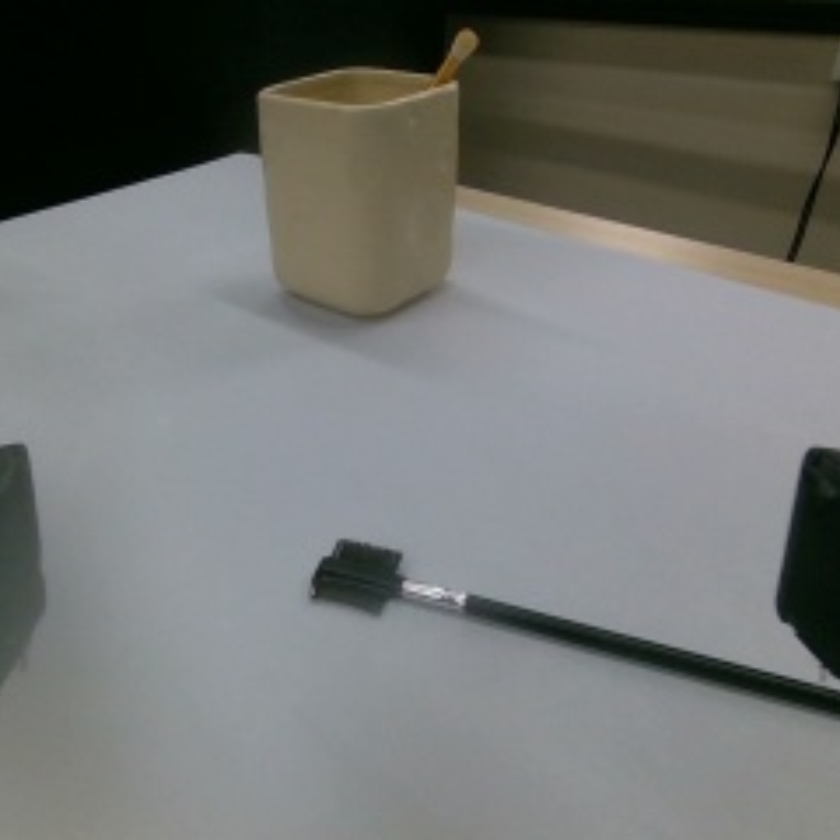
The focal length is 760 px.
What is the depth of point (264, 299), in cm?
43.4
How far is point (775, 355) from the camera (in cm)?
35.7
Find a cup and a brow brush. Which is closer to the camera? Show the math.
Cup: pixel (358, 124), depth ≈ 34.5 cm
Brow brush: pixel (358, 579), depth ≈ 24.6 cm
Compare the depths: 24.6 < 34.5
Answer: brow brush
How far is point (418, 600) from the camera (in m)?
0.242
